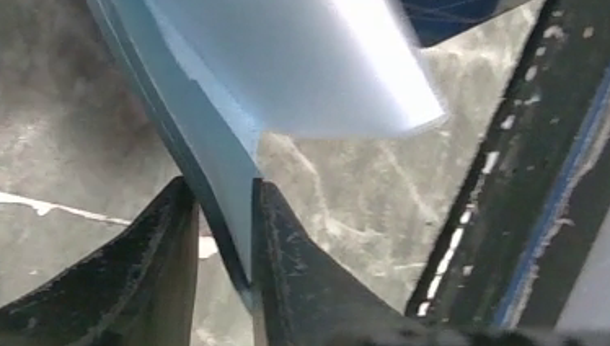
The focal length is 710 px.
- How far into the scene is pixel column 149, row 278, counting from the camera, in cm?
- Around 9.0 centimeters
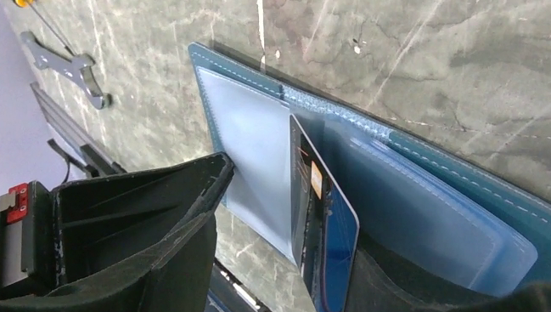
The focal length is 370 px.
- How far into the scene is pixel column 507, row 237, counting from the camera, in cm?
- Around 9.4 centimeters
